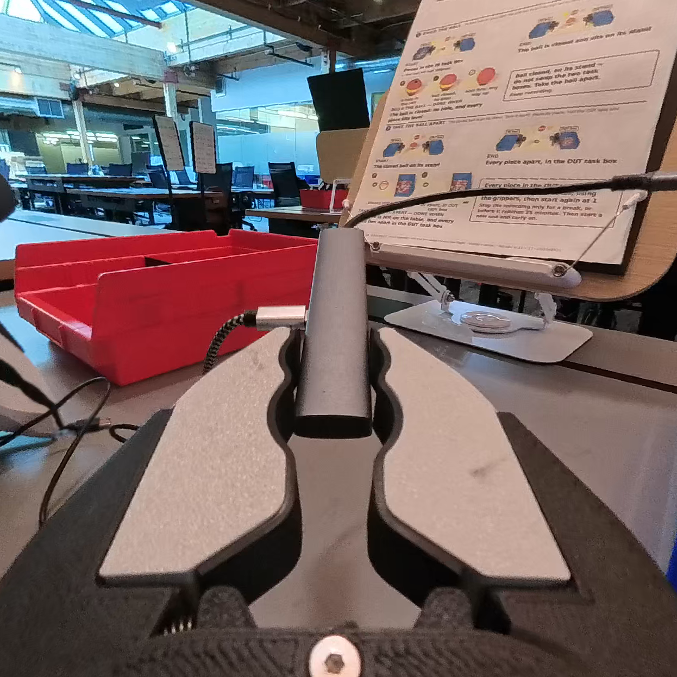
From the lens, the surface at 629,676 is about 51 mm away.
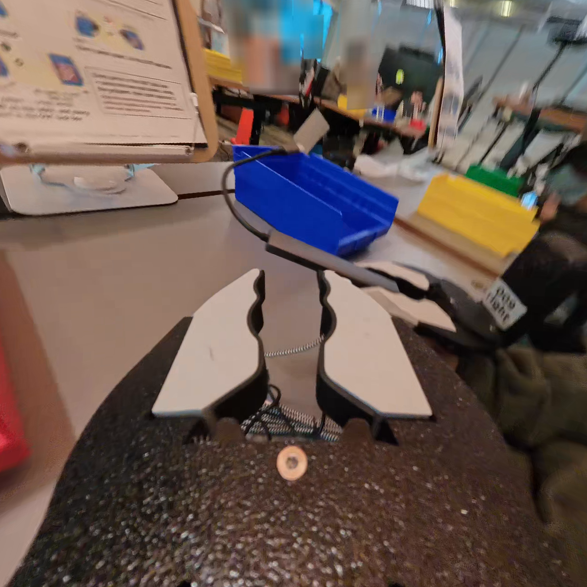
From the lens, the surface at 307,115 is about 3710 mm away.
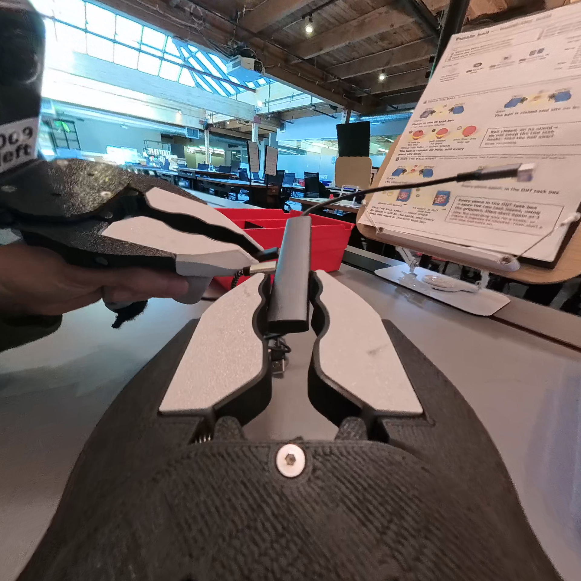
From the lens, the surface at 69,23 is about 4450 mm away.
